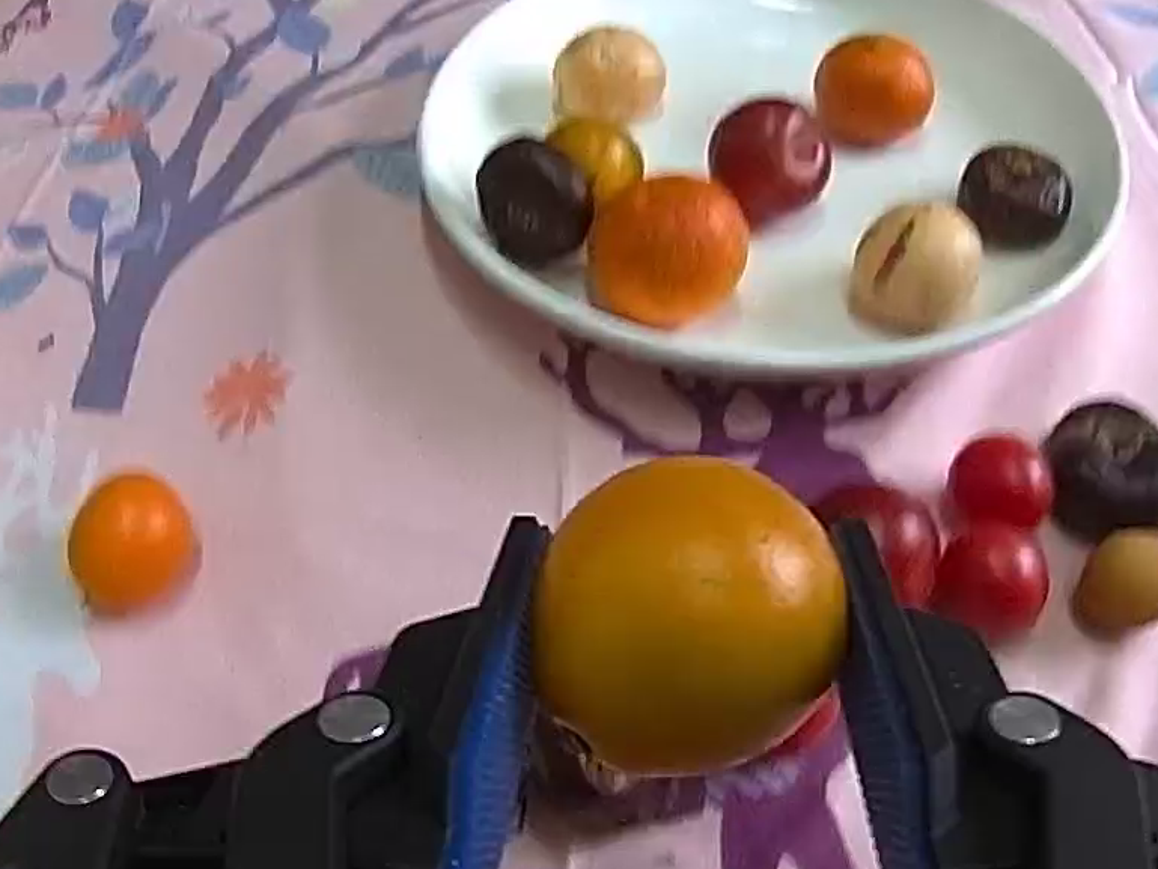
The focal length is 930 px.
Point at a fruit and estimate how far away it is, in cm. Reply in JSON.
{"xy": [685, 600], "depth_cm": 9.3}
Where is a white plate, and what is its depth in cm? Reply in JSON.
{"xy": [744, 15], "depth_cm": 40.7}
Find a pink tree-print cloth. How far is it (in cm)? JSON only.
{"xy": [134, 226], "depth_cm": 33.3}
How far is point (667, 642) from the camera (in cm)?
9.2
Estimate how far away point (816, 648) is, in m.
0.097
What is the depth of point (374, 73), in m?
0.403
